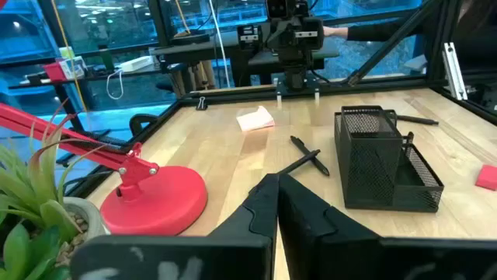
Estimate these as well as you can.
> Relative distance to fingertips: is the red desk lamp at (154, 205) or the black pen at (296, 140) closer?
The red desk lamp
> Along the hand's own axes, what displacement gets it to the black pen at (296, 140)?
Right 7.8 cm, down 11.0 cm, forward 37.1 cm
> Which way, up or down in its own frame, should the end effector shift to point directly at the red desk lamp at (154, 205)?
Down
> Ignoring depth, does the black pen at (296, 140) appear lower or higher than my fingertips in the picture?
Higher
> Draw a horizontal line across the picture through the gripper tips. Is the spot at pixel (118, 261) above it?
No
